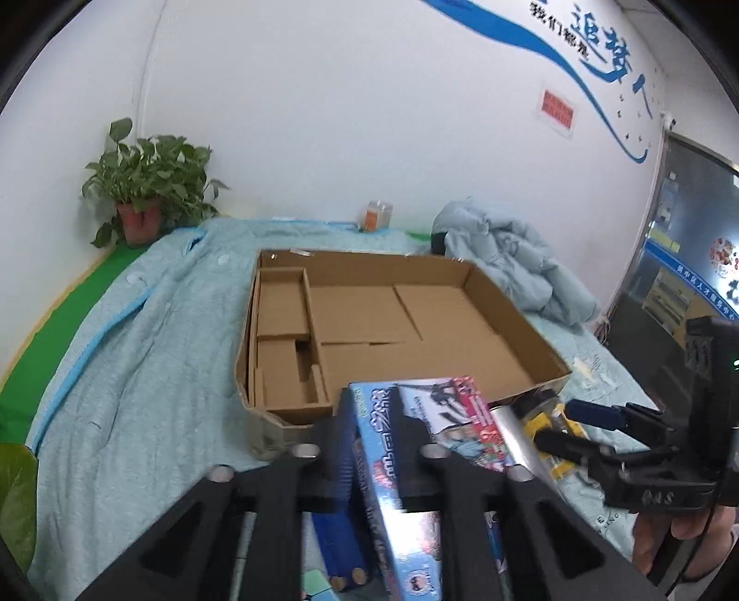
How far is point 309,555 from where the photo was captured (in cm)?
19.6

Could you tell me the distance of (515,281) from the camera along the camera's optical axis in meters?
0.607

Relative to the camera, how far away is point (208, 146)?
2.267ft

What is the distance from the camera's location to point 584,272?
1.480 m

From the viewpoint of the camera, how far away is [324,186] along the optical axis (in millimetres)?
893

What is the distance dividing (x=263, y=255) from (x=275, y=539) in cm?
51.2

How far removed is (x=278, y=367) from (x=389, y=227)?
83.6cm

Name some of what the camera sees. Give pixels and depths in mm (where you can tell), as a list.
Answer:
- silver cylinder (513,437)
- potted plant (148,204): 567 mm
- yellow-labelled jar (552,416)
- small orange jar (377,215): 899 mm
- colourful printed box (384,467)
- shallow cardboard carton (508,315): 495 mm

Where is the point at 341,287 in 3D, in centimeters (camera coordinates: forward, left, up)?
(57.2, 5.5, 6.6)

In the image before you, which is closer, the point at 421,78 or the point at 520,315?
the point at 520,315

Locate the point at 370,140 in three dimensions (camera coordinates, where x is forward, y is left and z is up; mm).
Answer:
(825, -5, 609)

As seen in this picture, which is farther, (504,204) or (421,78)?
(504,204)

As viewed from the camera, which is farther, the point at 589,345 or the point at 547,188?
the point at 547,188

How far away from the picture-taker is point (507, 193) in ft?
3.430

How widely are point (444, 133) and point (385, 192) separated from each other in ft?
1.065

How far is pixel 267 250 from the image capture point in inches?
19.57

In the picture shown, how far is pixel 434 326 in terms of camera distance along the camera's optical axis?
1.686 ft

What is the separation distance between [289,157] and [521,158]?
37.30 inches
